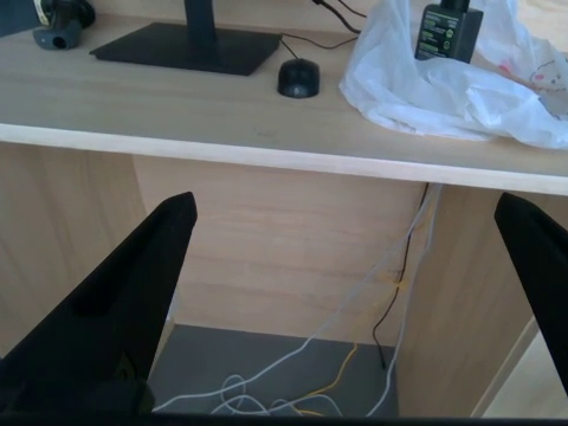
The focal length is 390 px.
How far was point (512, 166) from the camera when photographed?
33.5cm

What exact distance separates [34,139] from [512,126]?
443mm

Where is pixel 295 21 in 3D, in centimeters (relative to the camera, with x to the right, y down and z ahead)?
(2.0, -34.7, 71.1)

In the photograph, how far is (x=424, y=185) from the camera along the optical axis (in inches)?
33.68

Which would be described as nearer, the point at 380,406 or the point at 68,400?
the point at 68,400

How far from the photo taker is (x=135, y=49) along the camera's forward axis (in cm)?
56.8

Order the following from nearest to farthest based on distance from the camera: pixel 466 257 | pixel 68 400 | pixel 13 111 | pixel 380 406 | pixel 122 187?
pixel 68 400, pixel 13 111, pixel 466 257, pixel 122 187, pixel 380 406

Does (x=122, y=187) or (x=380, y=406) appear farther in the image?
(x=380, y=406)

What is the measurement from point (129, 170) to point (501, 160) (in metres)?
0.809

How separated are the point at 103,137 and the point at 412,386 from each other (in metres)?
0.928

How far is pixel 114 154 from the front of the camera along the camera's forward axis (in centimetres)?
86.9

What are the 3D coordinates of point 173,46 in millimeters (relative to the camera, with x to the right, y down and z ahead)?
(-160, -241, 581)

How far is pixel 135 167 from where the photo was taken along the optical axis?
0.948 m

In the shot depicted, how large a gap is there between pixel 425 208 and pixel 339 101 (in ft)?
1.636

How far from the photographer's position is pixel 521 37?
1.610 ft

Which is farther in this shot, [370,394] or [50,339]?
[370,394]

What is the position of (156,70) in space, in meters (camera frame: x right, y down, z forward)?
(-0.166, -0.186, 0.525)

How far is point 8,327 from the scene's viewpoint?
0.686 meters

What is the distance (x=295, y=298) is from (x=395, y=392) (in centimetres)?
40.3

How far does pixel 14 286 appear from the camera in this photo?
686 mm

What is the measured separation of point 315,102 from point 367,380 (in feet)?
3.130

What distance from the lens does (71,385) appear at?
2.71 inches

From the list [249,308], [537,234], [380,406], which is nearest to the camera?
[537,234]
